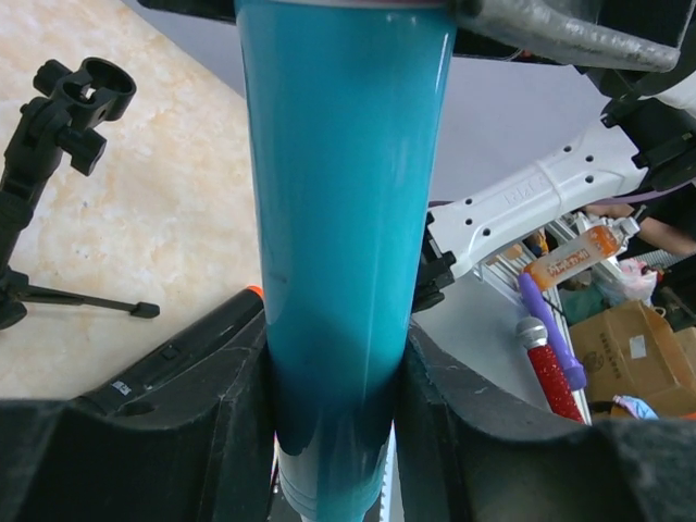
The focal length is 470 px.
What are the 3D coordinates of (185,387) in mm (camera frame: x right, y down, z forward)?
(-29, 23, 83)

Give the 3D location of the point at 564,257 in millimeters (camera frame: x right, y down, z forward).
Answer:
(432, -8, 948)

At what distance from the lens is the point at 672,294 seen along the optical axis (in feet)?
14.287

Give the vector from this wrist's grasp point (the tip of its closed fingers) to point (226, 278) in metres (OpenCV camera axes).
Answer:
(-0.118, -0.001, 0.324)

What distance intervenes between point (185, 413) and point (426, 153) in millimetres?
58

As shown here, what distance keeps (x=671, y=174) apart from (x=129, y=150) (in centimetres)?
51.1

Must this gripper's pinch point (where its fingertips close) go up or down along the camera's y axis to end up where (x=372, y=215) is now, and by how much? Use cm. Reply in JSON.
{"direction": "up", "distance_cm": 2.7}

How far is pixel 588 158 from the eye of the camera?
0.435m

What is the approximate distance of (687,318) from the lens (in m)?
4.201

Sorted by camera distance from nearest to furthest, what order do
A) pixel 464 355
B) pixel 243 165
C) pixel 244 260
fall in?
pixel 244 260 → pixel 243 165 → pixel 464 355

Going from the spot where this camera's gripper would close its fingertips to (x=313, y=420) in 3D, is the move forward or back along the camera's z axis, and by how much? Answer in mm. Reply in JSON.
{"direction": "back", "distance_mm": 39}

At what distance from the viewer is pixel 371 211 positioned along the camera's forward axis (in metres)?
0.081

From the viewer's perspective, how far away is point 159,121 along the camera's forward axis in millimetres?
523

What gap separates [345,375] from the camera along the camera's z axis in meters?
0.102

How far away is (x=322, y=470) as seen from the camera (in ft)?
0.394

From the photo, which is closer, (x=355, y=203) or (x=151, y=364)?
(x=355, y=203)

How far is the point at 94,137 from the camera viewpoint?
20.9cm

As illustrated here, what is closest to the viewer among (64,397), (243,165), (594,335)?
(64,397)

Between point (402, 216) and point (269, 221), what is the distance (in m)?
0.024

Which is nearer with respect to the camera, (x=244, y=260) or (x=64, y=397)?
(x=64, y=397)

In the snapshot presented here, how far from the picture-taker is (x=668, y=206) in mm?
1205

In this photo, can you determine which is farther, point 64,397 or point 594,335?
point 594,335

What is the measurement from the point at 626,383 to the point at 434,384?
2.989 m

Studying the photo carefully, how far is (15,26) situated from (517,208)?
527mm

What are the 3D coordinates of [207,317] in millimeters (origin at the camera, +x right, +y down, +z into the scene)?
(-121, 48, 400)

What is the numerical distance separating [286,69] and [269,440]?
3.29 inches

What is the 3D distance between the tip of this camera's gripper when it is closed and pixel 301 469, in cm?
4.5
